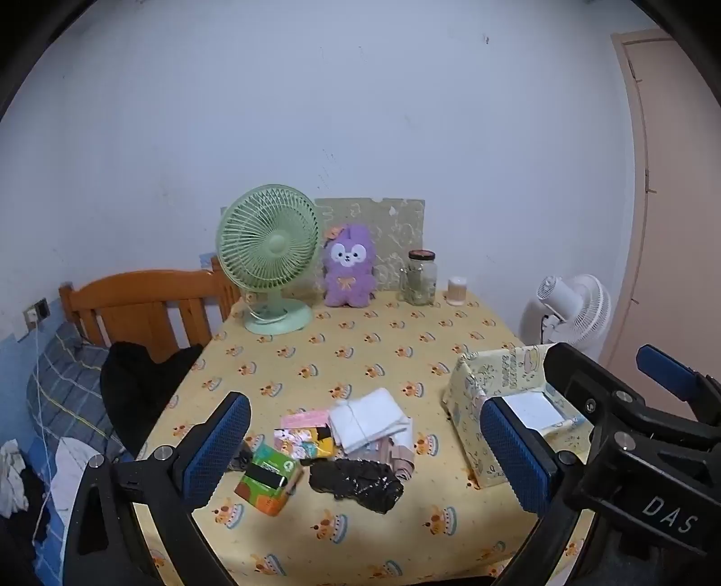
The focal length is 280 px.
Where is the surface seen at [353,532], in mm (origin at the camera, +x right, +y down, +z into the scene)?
(-11, 223, 222)

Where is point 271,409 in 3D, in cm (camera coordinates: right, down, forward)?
(-14.0, 14.5, 39.2)

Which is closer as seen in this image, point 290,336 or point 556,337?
point 290,336

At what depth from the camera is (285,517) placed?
23.2cm

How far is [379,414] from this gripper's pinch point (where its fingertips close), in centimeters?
21.7

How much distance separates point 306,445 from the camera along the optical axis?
30.6cm

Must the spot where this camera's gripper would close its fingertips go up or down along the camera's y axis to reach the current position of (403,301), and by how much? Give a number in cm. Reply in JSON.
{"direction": "up", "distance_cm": 7.4}

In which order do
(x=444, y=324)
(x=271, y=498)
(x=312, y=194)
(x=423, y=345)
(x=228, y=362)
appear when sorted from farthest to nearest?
(x=312, y=194) → (x=444, y=324) → (x=423, y=345) → (x=228, y=362) → (x=271, y=498)

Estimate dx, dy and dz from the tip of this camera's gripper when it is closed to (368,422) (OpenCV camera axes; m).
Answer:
(0.006, 0.096, 0.190)

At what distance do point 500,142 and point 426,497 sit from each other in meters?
0.925

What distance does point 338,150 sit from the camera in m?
0.664

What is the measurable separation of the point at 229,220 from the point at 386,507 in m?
0.495

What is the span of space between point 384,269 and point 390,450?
1.966ft

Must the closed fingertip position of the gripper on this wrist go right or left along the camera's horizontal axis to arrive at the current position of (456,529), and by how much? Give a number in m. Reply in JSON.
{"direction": "right", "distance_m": 0.098}

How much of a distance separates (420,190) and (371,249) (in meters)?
0.229

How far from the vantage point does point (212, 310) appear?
0.806m

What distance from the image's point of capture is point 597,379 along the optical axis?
71 millimetres

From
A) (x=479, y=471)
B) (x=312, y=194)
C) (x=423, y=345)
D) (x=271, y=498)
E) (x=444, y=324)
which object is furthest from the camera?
(x=312, y=194)

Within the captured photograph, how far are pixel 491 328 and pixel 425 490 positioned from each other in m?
0.458

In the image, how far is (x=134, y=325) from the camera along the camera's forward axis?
0.772 m

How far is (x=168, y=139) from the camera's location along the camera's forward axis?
0.565 metres

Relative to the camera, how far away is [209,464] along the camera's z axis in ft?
0.232

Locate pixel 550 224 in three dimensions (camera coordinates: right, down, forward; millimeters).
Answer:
(668, -324, 792)

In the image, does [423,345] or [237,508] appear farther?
[423,345]

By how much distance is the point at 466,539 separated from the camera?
0.202 m

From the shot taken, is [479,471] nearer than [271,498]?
No

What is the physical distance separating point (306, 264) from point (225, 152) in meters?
0.453
